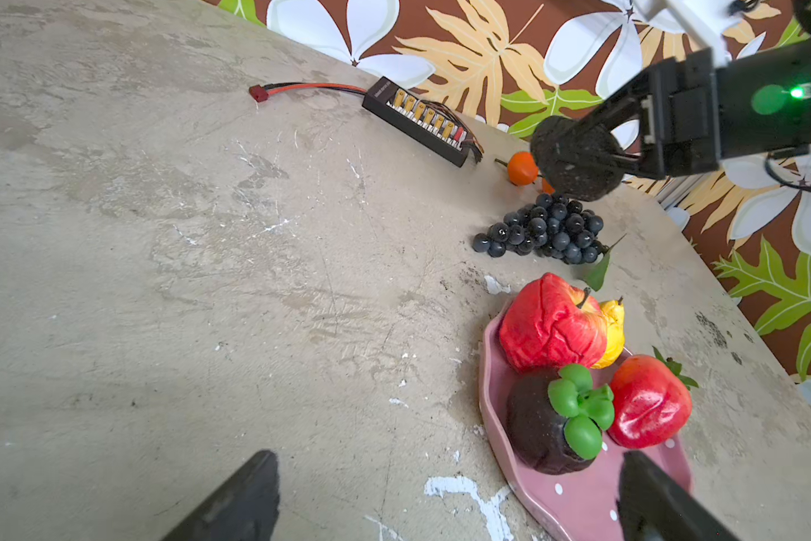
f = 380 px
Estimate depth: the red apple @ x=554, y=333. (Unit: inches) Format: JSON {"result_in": 10.1}
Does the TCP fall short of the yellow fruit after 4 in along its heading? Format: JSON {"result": true}
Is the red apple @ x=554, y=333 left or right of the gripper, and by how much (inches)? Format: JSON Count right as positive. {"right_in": 2.8}
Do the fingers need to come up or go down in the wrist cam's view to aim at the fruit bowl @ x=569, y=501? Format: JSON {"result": "down"}
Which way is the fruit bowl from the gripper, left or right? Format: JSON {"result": "right"}
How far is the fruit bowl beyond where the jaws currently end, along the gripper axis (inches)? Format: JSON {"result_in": 3.6}
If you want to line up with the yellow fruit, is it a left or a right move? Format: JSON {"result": "right"}
